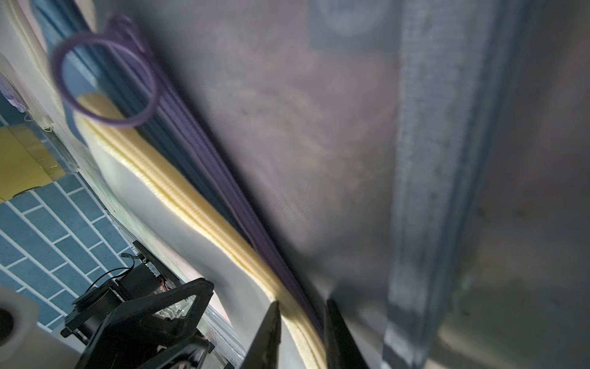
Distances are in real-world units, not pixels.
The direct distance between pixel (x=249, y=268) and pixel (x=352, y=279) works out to 1.6 inches.
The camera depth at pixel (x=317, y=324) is 4.1 inches.
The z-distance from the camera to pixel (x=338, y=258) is 3.0 inches.
